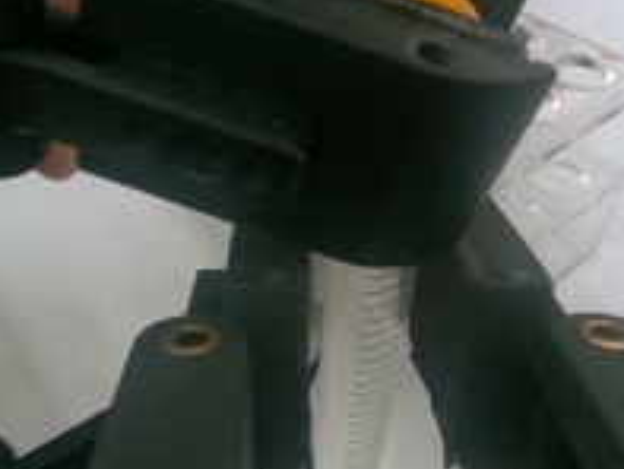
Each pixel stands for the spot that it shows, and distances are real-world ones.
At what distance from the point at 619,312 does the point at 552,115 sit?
0.262 ft

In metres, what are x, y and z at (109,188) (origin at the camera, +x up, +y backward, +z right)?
(0.018, -0.272, -0.080)

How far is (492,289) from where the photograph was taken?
0.08m

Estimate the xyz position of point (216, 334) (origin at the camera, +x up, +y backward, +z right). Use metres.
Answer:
(-0.011, -0.077, -0.011)

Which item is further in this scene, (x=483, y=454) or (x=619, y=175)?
(x=619, y=175)

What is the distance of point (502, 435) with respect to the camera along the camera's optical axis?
0.292ft

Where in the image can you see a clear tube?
[359,397]

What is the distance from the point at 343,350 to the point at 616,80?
131 mm

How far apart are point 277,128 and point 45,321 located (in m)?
0.19

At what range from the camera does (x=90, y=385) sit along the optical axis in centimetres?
20.8

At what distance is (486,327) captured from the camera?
3.25 inches

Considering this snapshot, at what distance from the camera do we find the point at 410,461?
18.9 cm

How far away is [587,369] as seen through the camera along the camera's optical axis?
0.07 m

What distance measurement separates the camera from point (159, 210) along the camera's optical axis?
26.2cm

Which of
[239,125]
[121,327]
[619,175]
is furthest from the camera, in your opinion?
[619,175]

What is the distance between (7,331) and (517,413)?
186mm

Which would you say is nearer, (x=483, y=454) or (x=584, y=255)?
(x=483, y=454)

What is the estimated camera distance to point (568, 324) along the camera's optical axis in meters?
0.08
